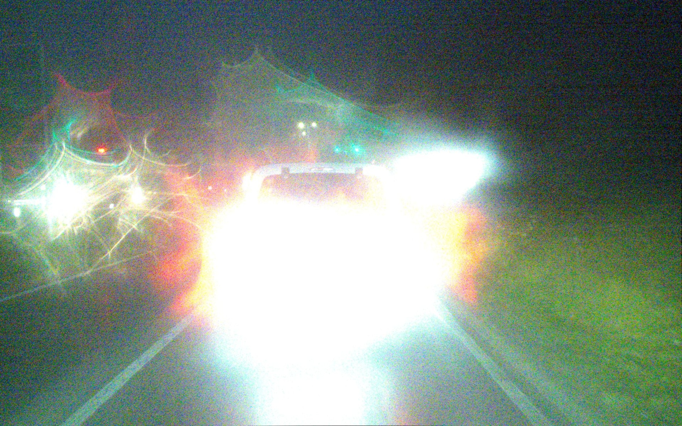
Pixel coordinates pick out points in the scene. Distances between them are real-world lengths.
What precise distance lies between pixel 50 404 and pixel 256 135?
3.65 meters

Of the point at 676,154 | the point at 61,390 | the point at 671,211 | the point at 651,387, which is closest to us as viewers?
the point at 651,387

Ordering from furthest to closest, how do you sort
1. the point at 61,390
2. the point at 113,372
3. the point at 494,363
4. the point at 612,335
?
1. the point at 612,335
2. the point at 494,363
3. the point at 113,372
4. the point at 61,390

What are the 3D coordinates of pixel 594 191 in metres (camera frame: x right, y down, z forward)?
(4.35, -0.29, 20.68)

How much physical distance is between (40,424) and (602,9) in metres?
33.3

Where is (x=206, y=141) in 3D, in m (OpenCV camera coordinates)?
(-1.22, -0.61, 11.21)

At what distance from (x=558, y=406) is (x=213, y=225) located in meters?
4.04

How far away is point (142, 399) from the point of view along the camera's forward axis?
29.2ft

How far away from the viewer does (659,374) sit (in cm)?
901

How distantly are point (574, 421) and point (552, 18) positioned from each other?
33473 mm

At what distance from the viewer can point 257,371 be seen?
36.5 feet

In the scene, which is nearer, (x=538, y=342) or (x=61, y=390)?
(x=61, y=390)

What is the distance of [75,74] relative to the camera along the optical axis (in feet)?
100

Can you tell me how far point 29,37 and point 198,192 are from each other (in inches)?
817

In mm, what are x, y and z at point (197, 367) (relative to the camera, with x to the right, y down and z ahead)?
(-1255, 1401, 10784)

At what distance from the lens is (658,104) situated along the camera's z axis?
2111 centimetres

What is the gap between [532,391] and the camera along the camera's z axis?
920 centimetres

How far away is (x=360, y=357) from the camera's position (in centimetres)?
1116

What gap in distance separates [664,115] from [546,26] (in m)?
21.7

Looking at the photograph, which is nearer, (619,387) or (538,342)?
(619,387)

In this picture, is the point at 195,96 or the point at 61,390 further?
the point at 195,96

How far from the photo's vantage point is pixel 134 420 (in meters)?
7.97

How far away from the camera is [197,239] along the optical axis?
11268 mm
